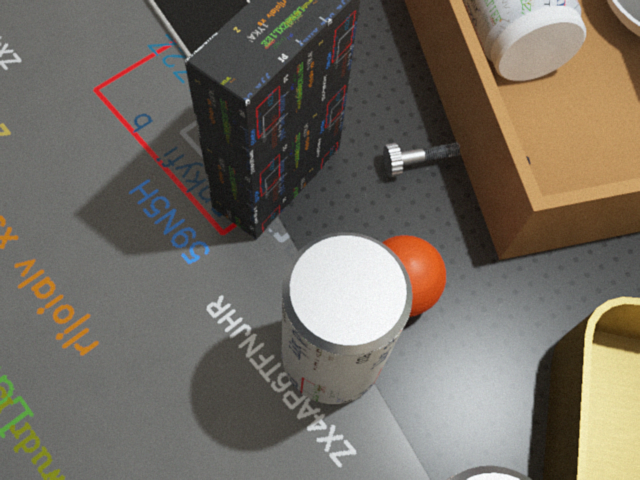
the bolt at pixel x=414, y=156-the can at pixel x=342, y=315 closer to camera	the can
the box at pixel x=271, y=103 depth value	37.4 cm
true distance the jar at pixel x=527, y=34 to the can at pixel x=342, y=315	27.7 cm
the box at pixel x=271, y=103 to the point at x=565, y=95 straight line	28.9 cm
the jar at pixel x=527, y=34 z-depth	50.2 cm
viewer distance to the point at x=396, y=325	34.7 cm
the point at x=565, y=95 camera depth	55.8 cm
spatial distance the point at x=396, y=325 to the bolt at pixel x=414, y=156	19.6 cm
